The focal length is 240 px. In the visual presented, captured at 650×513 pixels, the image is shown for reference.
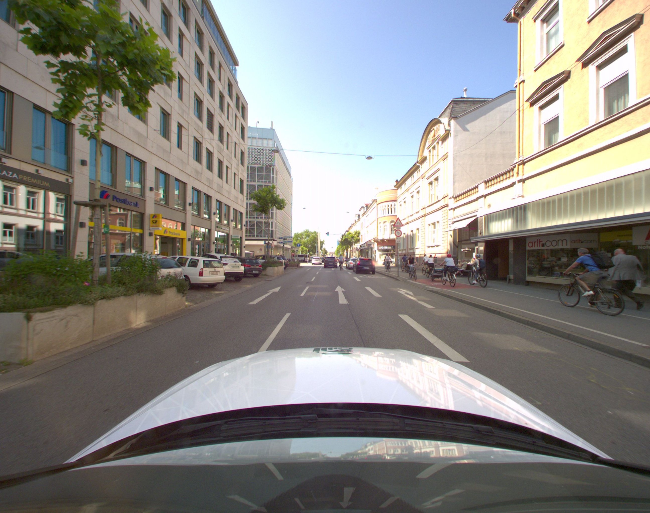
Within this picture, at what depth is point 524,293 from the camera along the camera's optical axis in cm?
1005

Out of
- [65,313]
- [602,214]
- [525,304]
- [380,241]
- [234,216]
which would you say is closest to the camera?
[65,313]

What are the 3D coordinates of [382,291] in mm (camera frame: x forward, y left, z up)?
(11239, -2425, -1649)

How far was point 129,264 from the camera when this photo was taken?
660cm

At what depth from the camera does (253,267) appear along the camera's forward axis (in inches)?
673

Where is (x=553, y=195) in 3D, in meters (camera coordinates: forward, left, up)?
(10.77, -9.92, 2.63)

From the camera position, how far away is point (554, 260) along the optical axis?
1195 cm

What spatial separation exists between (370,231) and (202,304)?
55.8m

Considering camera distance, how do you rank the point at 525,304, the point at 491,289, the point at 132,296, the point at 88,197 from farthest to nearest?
the point at 88,197
the point at 491,289
the point at 525,304
the point at 132,296

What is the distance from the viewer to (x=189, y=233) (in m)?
23.0

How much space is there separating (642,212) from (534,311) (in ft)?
17.6

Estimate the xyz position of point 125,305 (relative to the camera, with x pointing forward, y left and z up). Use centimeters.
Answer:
(528, 443, -109)

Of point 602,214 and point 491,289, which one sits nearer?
point 602,214

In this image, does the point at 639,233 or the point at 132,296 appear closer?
the point at 132,296

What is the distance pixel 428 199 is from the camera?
996 inches

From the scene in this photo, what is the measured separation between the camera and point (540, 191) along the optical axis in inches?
465

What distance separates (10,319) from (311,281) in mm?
12127

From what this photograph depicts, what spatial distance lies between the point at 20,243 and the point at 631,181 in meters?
51.8

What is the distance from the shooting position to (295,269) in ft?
96.1

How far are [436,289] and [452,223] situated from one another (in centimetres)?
1077

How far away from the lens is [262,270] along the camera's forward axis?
1768 centimetres

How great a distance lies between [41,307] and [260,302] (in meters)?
4.99

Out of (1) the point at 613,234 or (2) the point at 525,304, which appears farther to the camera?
(1) the point at 613,234
